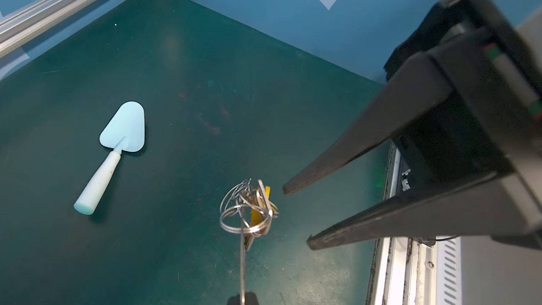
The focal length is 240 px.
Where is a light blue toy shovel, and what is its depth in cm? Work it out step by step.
Position in the image: (122, 135)
Edge pixels: (74, 206), (143, 109)
Apparent size = √((143 − 74)² + (206 − 109)²) = 119 px
Physical size ≈ 18.2 cm
Distance = focal length × physical size ÷ apparent size = 240 × 18.2 ÷ 119 = 36.7 cm
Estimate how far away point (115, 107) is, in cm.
44.3
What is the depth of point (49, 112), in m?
0.419
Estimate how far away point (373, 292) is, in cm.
35.9
